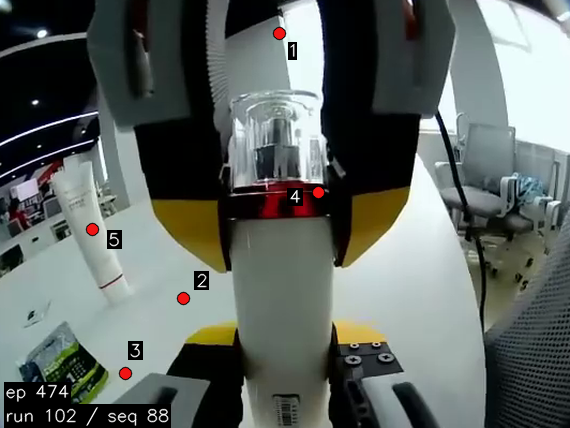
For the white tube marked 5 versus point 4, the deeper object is the white tube marked 5.
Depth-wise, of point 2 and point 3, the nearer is point 3.
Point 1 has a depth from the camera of 210cm.
